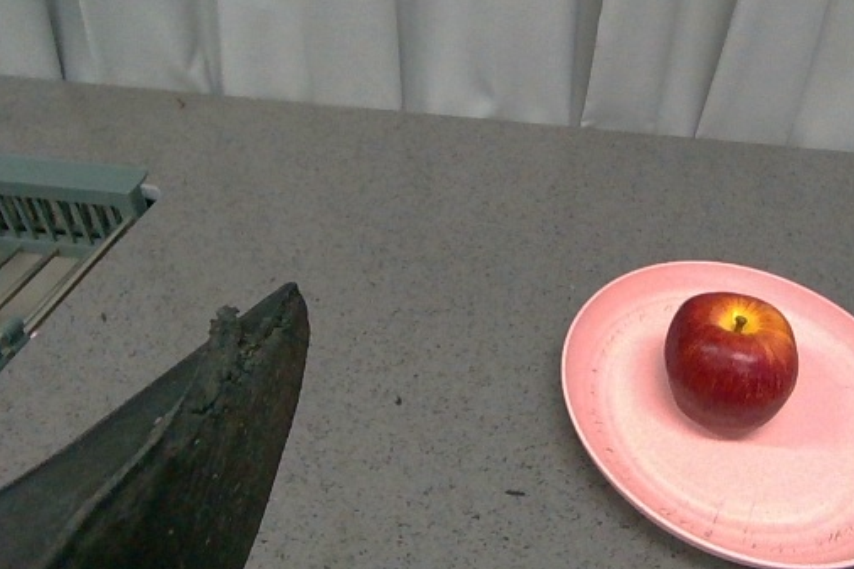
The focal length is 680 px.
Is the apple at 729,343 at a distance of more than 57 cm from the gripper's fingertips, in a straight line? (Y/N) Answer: N.
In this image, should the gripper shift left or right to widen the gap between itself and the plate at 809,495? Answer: Left.
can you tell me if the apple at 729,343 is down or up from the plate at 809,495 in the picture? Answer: Up.
